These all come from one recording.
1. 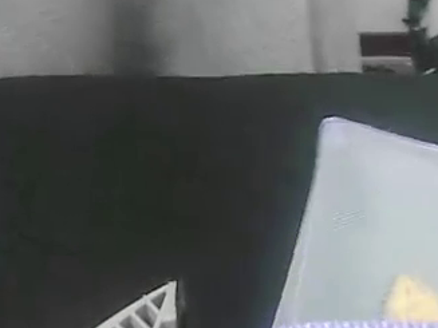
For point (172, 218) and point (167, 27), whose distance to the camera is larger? point (167, 27)
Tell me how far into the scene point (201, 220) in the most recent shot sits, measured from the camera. 254 mm
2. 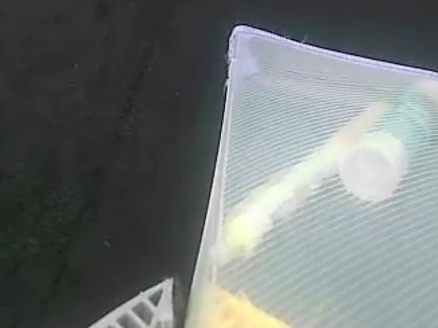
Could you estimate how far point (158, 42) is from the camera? 274 mm
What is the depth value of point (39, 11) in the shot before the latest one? 453 mm
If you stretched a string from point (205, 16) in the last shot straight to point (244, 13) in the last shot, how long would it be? 18 mm
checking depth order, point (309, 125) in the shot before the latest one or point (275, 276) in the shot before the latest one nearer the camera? point (275, 276) in the shot before the latest one
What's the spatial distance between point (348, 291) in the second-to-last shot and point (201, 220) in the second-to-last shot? 96 mm
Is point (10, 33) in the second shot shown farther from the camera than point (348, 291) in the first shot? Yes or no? yes
